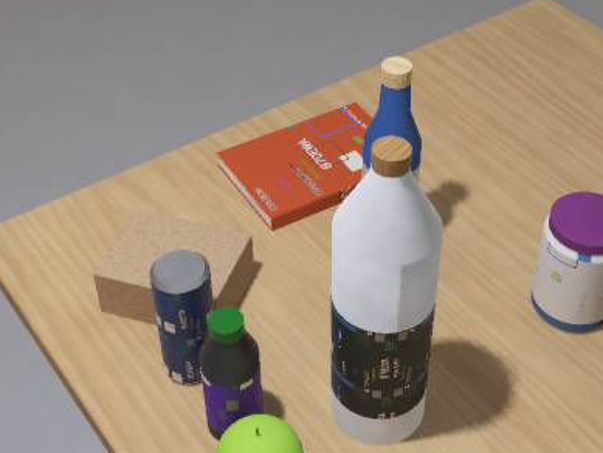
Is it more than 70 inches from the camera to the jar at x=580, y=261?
No
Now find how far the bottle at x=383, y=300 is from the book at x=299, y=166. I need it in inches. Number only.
16.3
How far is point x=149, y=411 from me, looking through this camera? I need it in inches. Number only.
37.5
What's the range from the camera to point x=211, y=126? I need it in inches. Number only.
106.4
